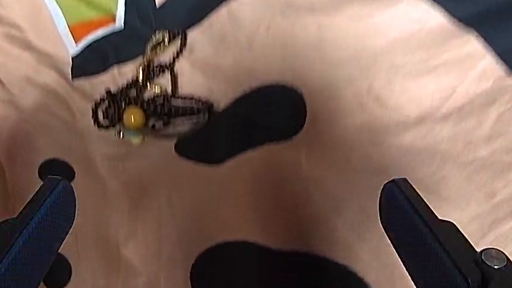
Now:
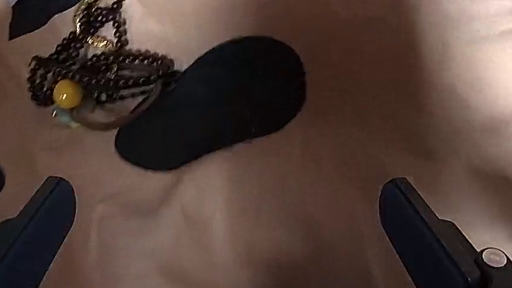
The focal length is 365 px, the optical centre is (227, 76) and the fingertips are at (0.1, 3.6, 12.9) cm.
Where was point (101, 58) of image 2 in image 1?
[158, 97]
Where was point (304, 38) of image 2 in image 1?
[306, 86]
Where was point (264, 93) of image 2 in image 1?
[280, 119]
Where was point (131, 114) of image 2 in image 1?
[187, 132]
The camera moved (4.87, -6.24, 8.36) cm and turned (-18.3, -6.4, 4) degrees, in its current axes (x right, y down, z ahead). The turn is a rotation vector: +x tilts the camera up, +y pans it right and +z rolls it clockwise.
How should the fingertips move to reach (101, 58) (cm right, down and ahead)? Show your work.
Match in image 1: (158, 97)
Lens distortion: small
With the camera's turn undone = (158, 97) rotated by (18.3, 6.4, -4) degrees = (196, -18)
Shift in x = 196 - 101 = 95 px
Pixels from centre = 196 - 227 = -31 px
Depth = (focal length * move right - pixels from centre * move ahead) / shift = (365 * 4.87 - (-31) * 8.36) / 95 = (1777.55 - (-259.16)) / 95 = 2036.71 / 95 = 21.4 cm
Right of the camera: about -7.8 cm
Down from the camera: about -1.1 cm
From the fingertips = (right, down, depth) - fingertips = (-7.8, -1.1, 21.4) - (0.1, 3.6, 12.9) = (-7.9, -4.7, 8.5) cm
If I closed now, would that point be between the fingertips? no
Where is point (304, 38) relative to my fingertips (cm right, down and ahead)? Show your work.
Match in image 1: (306, 86)
Lens distortion: small
With the camera's turn undone = (306, 86) rotated by (18.3, 6.4, -4) degrees = (351, -43)
Shift in y = -43 - 38 = -81 px
Pixels from centre = -43 - 76 = -119 px
Depth = (focal length * move down - pixels from centre * move ahead) / shift = (365 * (-6.24) - (-119) * 8.36) / (-81) = (-2277.6 - (-994.84)) / (-81) = -1282.76 / (-81) = 15.8 cm
Right of the camera = (x - centre x) * depth / focal length = (304 - 227) * 15.8 / 365 = 3.3 cm
Down from the camera = (y - centre y) * depth / focal length = (38 - 76) * 15.8 / 365 = -1.6 cm
From the fingertips = (right, down, depth) - fingertips = (3.3, -1.6, 15.8) - (0.1, 3.6, 12.9) = (3.2, -5.2, 2.9) cm
If I closed now, would that point be between the fingertips? no
